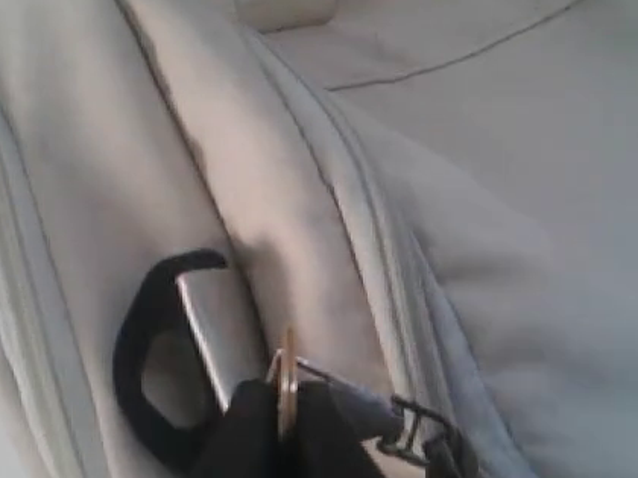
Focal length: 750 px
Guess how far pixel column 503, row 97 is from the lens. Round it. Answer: 11 inches
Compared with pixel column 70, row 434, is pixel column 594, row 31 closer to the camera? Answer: nope
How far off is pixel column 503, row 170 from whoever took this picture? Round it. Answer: 11 inches
